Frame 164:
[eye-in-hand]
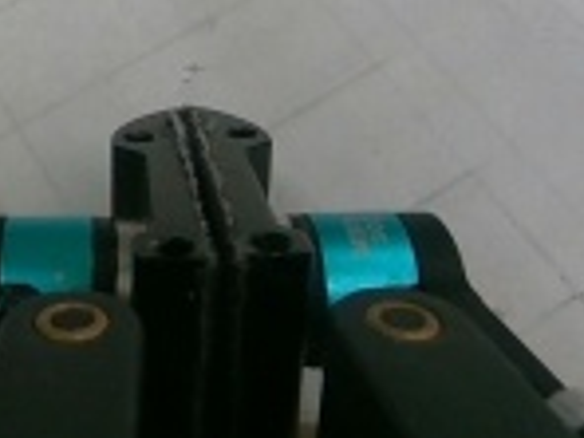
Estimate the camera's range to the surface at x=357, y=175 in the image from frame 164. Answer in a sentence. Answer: The surface at x=357, y=175 in the image from frame 164 sits 4.6 inches from the camera.
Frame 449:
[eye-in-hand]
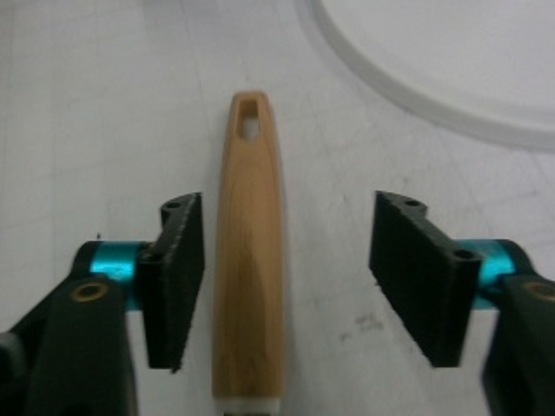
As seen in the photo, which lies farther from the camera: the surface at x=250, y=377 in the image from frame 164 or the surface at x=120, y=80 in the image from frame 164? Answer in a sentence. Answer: Comparing the surface at x=120, y=80 in the image from frame 164 and the surface at x=250, y=377 in the image from frame 164, the more distant object is the surface at x=120, y=80 in the image from frame 164.
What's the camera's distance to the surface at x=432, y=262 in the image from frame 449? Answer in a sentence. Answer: In camera coordinates, the surface at x=432, y=262 in the image from frame 449 has a depth of 3.1 inches.
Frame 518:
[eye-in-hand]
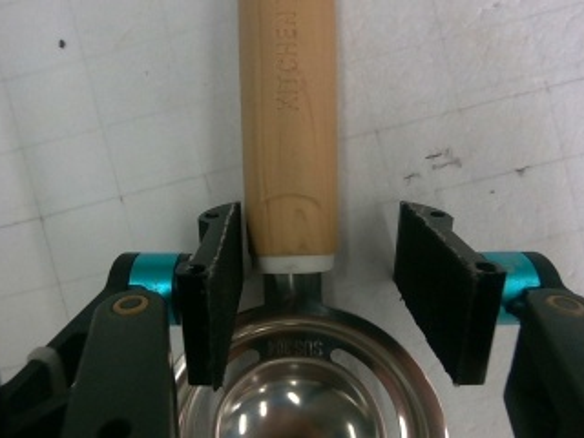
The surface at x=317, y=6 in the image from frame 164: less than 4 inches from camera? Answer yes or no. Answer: no
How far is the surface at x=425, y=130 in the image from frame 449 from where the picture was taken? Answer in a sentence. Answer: The camera sees the surface at x=425, y=130 in the image from frame 449 at a depth of 6.5 inches.
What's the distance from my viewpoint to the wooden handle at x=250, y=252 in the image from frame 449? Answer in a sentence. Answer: From the lens, the wooden handle at x=250, y=252 in the image from frame 449 is about 4.8 inches away.
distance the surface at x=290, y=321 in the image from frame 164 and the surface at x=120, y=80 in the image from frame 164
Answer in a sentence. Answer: The actual distance between the surface at x=290, y=321 in the image from frame 164 and the surface at x=120, y=80 in the image from frame 164 is close to 2.2 inches.
